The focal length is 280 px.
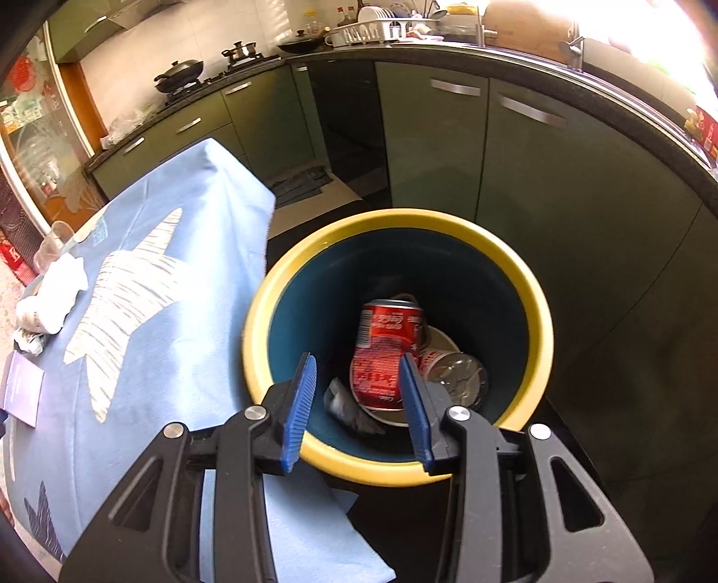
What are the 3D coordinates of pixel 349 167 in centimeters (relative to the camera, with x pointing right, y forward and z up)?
(-2.6, 117.6, 58.8)

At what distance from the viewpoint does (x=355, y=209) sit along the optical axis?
1296 millimetres

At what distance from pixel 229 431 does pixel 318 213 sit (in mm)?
1366

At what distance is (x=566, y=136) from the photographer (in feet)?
0.884

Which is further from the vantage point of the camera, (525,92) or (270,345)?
(525,92)

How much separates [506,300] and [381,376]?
136mm

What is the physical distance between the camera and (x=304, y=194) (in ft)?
4.866

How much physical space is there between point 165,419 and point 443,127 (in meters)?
0.677

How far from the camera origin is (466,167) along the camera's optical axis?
1.750 ft

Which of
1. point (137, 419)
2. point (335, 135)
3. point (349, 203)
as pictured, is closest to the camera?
point (137, 419)

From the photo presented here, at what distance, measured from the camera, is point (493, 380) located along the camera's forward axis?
225mm

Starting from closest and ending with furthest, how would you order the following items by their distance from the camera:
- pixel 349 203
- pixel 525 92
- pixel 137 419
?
pixel 137 419
pixel 525 92
pixel 349 203

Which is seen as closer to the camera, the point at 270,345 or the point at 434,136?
the point at 270,345

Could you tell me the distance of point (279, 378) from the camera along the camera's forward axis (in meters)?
0.202

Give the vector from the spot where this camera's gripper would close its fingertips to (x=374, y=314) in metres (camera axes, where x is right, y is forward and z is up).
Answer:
(0.018, 0.145, 0.017)

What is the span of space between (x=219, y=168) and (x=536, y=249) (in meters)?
0.566

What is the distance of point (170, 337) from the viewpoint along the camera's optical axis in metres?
0.154

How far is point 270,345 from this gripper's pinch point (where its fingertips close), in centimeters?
10.6

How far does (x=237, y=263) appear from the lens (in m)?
0.273

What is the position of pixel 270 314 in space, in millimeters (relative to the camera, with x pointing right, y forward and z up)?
(-69, 218, -16)

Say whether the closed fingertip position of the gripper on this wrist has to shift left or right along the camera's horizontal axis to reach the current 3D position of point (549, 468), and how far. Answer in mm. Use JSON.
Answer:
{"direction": "right", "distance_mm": 51}

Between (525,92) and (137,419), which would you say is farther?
(525,92)

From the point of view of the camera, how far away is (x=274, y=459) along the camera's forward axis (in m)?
0.062

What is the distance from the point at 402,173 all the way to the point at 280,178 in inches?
40.87

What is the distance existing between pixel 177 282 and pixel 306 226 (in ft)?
3.826

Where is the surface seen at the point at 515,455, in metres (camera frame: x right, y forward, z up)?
(0.048, 0.062, -0.048)

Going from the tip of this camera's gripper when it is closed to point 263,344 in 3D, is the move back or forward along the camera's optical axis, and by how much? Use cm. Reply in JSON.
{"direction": "forward", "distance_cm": 7.0}
